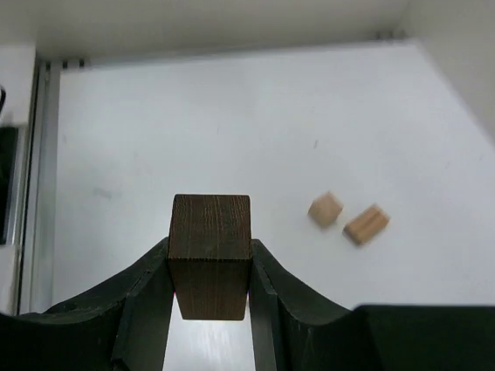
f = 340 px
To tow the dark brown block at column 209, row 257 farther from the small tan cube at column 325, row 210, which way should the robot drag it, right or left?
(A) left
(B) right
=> (A)
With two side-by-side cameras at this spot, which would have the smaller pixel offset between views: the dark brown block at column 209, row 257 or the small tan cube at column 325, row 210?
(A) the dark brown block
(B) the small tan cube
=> (B)
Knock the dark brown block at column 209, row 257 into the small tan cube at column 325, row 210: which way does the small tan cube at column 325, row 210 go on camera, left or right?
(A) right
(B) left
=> (A)
